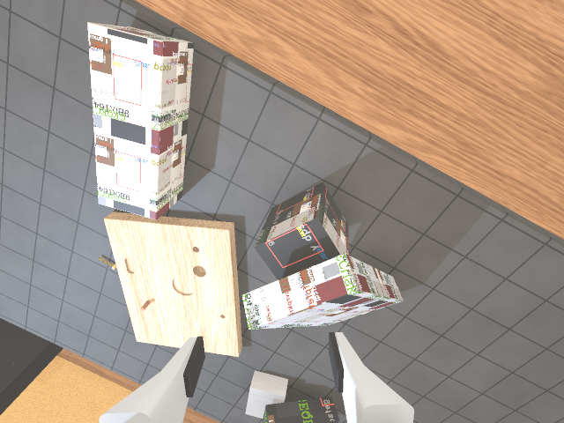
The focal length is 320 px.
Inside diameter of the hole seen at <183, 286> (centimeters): 3cm
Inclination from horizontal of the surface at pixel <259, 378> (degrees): 90°
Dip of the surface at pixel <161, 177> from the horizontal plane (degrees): 88°
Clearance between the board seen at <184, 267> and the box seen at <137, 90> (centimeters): 3cm
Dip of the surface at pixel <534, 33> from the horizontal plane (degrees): 0°
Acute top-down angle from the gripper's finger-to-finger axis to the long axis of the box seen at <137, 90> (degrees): 76°
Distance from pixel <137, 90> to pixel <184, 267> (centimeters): 22cm
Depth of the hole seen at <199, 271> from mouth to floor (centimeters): 1cm
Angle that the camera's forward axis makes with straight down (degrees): 28°
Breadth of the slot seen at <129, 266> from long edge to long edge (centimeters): 1cm
